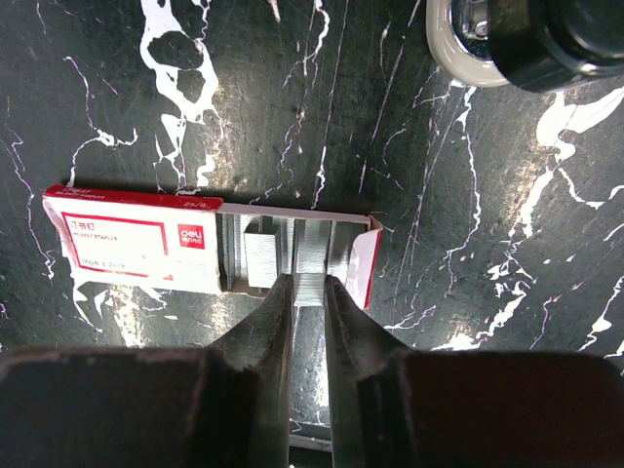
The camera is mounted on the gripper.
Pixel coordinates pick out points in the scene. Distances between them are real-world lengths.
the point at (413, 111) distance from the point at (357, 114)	1.8 cm
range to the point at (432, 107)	12.3 cm
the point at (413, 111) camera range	12.4 cm
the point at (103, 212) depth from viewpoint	14.3 cm
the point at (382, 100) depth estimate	12.4 cm
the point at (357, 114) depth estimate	12.7 cm
